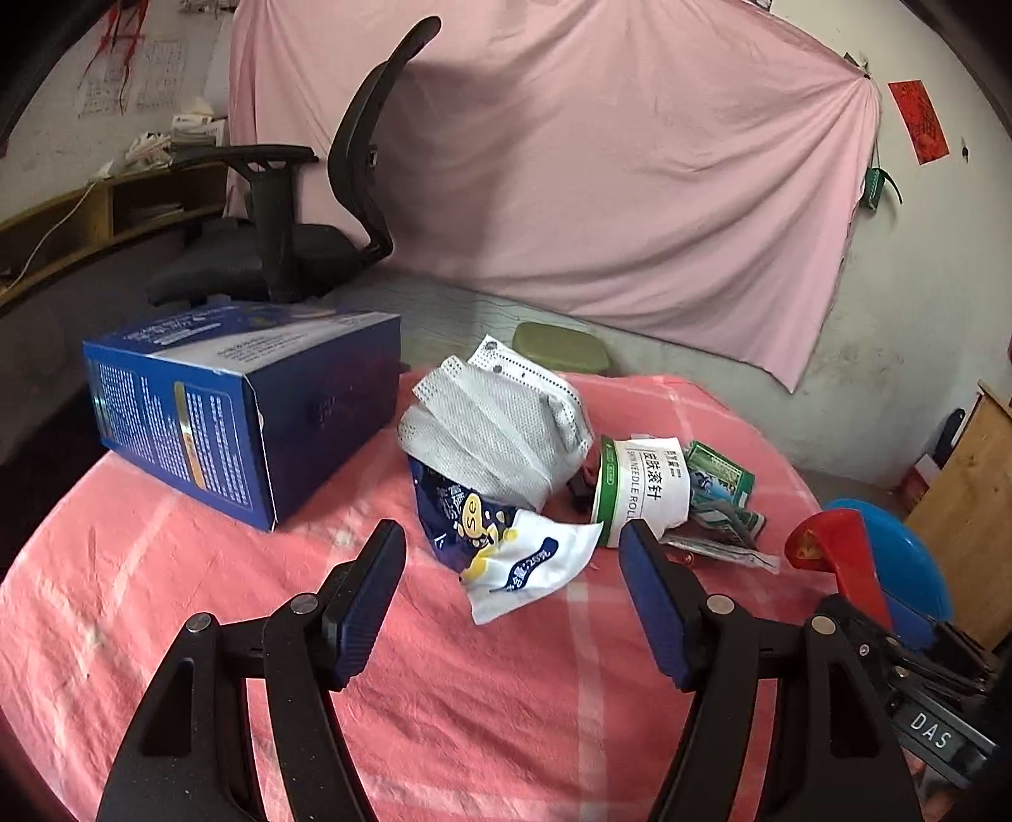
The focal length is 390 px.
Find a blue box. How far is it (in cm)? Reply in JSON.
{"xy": [240, 403], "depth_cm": 11.8}
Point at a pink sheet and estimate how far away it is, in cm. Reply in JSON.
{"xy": [644, 167], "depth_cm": 75.8}
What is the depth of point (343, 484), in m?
0.19
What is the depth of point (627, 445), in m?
0.22
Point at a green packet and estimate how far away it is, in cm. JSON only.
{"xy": [715, 475], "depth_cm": 22.2}
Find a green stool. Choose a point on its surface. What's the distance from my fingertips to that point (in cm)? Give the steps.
Where the fingertips would meet: pixel (507, 527), depth ≈ 13.1 cm
Green stool: pixel (556, 349), depth ≈ 89.6 cm
Forward = object depth − fingertip depth = 89.6 − 13.1 = 76.5 cm
Right of the fingertips ≈ 11.5 cm
Down from the fingertips ≈ -21.6 cm
Distance = √(forward² + right² + down²) = √(76.5² + 11.5² + (-21.6)²) = 80.3 cm
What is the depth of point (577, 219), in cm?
85.6
